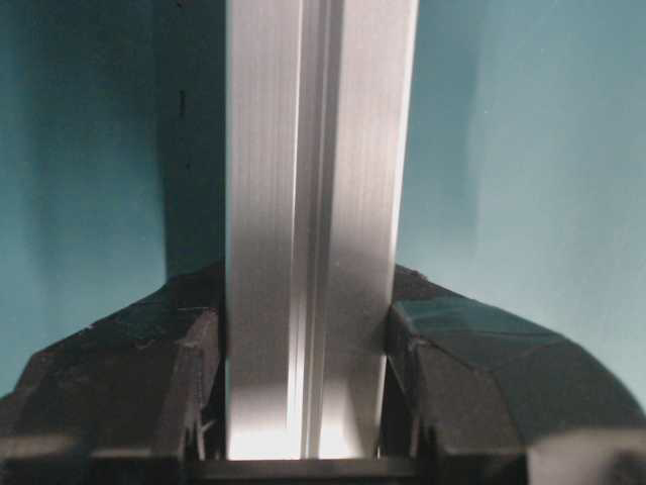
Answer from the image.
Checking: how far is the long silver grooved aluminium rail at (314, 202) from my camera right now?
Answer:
The camera sees the long silver grooved aluminium rail at (314, 202) at a depth of 11.0 cm.
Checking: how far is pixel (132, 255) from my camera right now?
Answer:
The camera sees pixel (132, 255) at a depth of 15.3 cm.
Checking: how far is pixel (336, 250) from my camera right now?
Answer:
The camera sees pixel (336, 250) at a depth of 10.8 cm.
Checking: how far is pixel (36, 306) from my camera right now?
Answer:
The camera sees pixel (36, 306) at a depth of 15.7 cm.
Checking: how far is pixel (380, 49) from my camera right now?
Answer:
The camera sees pixel (380, 49) at a depth of 10.1 cm.
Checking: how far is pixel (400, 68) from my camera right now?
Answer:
The camera sees pixel (400, 68) at a depth of 10.2 cm.
